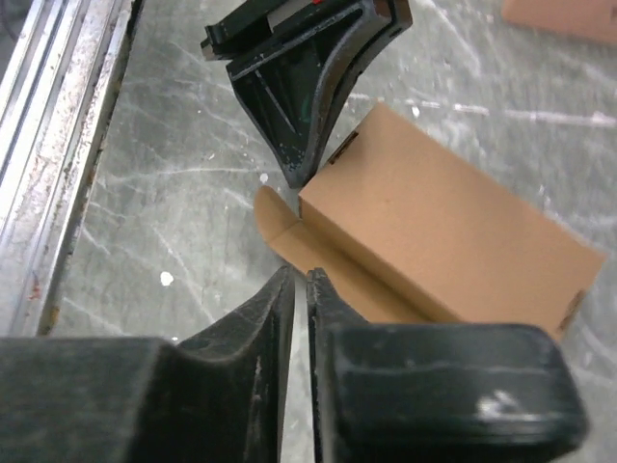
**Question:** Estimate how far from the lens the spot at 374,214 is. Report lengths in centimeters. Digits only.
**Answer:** 24.2

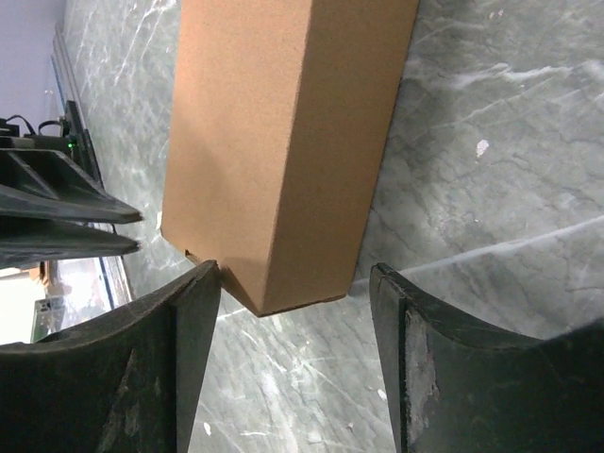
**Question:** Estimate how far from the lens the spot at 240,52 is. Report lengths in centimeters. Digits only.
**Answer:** 13.5

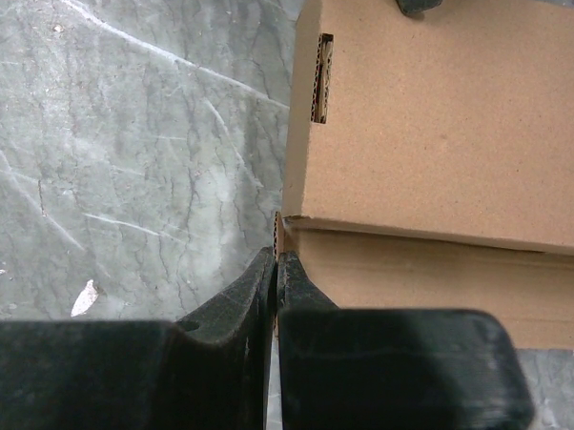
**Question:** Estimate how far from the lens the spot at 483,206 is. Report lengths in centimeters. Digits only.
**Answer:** 13.2

